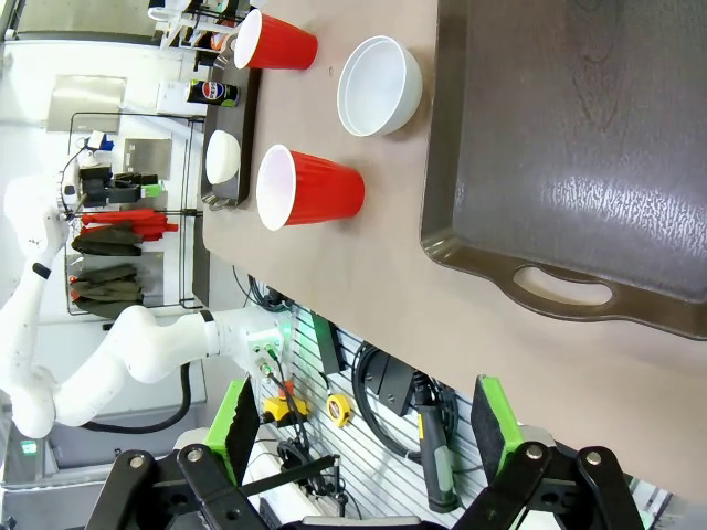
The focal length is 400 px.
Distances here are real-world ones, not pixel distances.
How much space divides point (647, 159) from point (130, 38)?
418.0cm

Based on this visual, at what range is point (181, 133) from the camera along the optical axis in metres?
3.438

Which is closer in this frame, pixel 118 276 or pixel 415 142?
pixel 415 142

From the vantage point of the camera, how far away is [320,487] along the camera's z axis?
2.808 feet

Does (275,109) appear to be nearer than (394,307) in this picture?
No

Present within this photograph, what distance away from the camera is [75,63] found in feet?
8.819

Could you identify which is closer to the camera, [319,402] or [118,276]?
[319,402]

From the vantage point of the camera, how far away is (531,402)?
1.024ft

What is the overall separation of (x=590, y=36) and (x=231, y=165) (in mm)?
676

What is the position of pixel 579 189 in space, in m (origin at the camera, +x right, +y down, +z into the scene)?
(0.172, -0.064, 0.268)

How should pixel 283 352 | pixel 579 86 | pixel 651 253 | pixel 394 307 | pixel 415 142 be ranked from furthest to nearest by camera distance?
1. pixel 283 352
2. pixel 394 307
3. pixel 415 142
4. pixel 579 86
5. pixel 651 253

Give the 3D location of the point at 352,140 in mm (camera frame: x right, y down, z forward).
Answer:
(-2, -171, 497)

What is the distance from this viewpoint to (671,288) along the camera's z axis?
0.703 ft

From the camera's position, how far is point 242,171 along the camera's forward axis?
761 millimetres

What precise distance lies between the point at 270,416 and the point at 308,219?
24.28 inches

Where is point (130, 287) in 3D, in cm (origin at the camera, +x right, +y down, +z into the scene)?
(-208.3, 12.9, 334.2)

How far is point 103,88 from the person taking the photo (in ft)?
9.549

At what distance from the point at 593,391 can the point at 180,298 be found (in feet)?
13.131

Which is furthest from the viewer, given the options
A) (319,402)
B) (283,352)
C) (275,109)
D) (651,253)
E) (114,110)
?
(114,110)

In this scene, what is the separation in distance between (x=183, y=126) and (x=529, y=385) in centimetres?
391.0

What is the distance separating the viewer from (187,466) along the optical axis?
85mm

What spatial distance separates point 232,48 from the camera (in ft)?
2.673

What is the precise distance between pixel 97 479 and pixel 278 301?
13.206 ft
